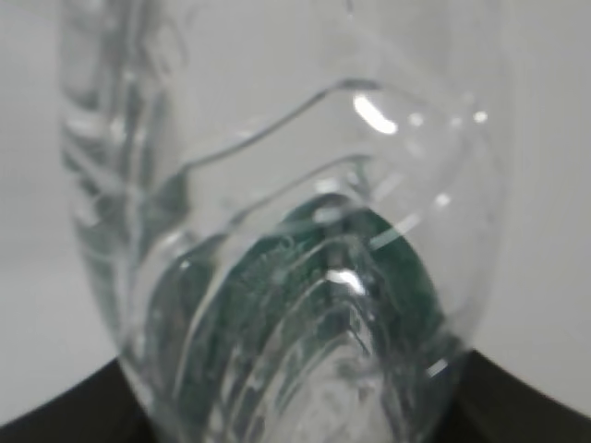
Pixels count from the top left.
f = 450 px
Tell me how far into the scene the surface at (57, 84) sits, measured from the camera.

Close to 10.9 inches.

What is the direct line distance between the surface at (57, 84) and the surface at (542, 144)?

approx 15.2 inches

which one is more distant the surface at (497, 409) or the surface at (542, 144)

My answer is the surface at (542, 144).

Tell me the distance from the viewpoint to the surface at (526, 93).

Roughly 15.9 inches from the viewpoint.

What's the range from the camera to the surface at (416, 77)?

It's 14.9 inches away.

